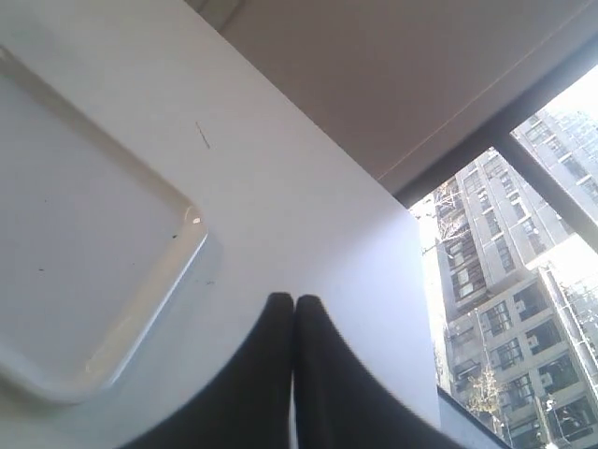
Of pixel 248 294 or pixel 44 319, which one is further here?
pixel 248 294

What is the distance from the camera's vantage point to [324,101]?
91.6 cm

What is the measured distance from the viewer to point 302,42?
0.85m

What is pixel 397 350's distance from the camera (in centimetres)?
45.7

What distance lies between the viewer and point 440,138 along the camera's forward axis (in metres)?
0.94

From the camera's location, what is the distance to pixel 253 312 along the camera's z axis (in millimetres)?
354

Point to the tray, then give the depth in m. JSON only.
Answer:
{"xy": [177, 271], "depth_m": 0.332}

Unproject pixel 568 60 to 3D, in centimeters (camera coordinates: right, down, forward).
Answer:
(48.5, -26.0, 83.5)

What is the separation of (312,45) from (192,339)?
680 millimetres

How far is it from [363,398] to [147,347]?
23.6 centimetres

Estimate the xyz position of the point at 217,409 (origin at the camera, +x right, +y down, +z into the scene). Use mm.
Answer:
(-12, 31, 71)

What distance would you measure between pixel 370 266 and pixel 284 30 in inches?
20.13

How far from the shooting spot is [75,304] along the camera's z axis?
0.27m

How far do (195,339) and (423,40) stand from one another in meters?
0.72

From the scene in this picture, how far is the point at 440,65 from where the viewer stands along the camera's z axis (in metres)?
0.86

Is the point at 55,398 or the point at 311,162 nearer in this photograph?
the point at 55,398

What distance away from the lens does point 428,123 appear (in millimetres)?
922

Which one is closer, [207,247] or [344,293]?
[207,247]
